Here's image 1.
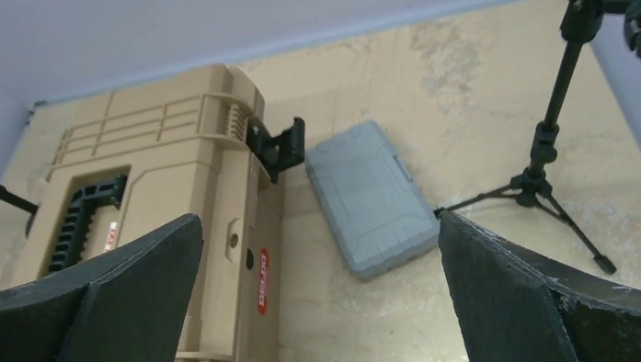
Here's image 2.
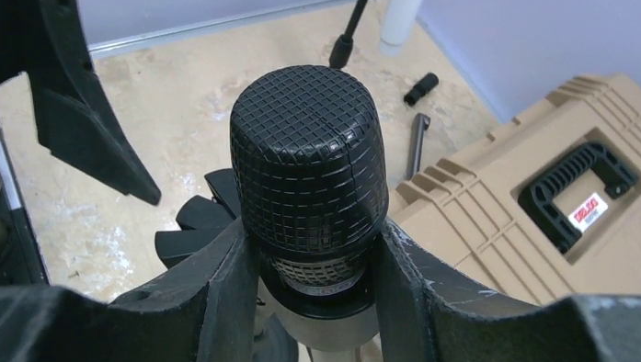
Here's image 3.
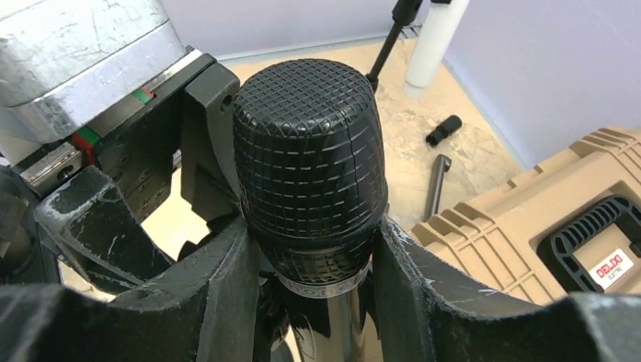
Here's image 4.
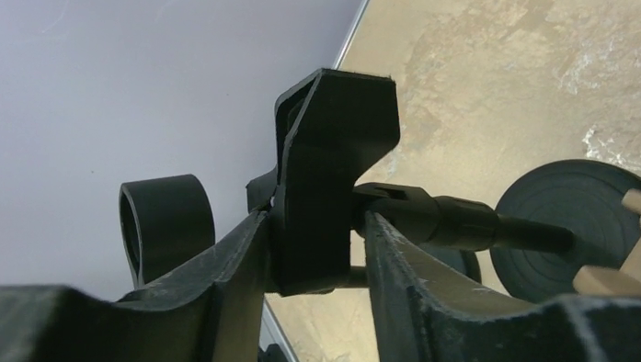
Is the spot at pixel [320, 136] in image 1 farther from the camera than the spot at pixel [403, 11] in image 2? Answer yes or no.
Yes.
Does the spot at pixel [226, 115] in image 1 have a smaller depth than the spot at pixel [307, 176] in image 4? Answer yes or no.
No.
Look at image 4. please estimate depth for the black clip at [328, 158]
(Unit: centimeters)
About 13.4 centimetres.
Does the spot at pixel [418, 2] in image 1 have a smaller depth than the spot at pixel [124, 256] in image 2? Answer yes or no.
No.
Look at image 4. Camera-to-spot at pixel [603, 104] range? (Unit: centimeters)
About 26.2 centimetres.
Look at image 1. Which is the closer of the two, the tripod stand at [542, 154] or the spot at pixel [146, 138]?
The tripod stand at [542, 154].
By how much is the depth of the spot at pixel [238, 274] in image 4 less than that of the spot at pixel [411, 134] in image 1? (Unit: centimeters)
49.7 centimetres.
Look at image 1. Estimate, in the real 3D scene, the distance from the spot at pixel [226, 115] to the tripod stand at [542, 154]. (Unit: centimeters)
About 31.6 centimetres.
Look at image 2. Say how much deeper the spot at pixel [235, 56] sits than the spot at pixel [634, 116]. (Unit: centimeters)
About 17.6 centimetres.
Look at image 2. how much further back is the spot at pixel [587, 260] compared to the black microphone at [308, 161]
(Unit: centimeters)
About 25.1 centimetres.
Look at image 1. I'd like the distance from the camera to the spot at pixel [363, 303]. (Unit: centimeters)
About 49.0 centimetres.
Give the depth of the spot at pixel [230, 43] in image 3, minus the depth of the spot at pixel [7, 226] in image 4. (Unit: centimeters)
22.0 centimetres.
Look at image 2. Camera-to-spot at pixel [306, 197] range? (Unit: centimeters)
About 9.9 centimetres.
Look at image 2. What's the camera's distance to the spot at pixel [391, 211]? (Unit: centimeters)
About 35.0 centimetres.
